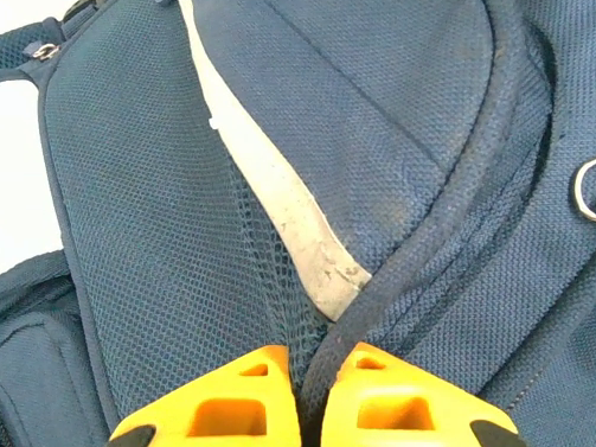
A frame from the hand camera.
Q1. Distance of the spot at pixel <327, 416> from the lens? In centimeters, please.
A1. Approximately 6.5 centimeters.

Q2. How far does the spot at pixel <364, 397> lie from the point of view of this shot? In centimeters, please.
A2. Its depth is about 7.1 centimeters.

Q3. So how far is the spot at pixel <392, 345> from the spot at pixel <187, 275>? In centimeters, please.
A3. Best guess: 6.6 centimeters.

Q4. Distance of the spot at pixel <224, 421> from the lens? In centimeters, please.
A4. 7.4 centimeters.

